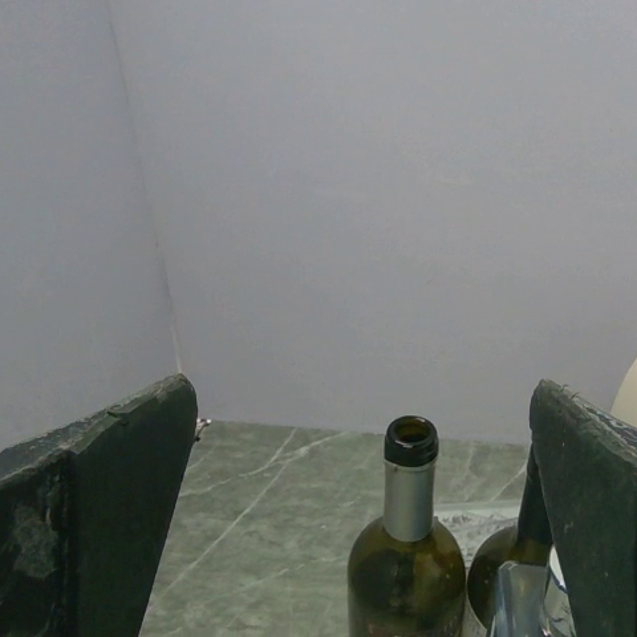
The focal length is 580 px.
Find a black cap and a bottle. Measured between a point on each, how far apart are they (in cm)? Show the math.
Black cap: at (412, 431), depth ≈ 30.7 cm
Bottle: at (404, 563), depth ≈ 32.9 cm
Gap in the image plane ≈ 8.0 cm
Depth gap = 32.9 - 30.7 = 2.2 cm
Distance = sqrt(gap in the image plane^2 + depth gap^2) = sqrt(8.0^2 + 2.2^2) = 8.3 cm
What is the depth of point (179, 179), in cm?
62.4
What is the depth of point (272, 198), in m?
0.621
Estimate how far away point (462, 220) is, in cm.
60.7
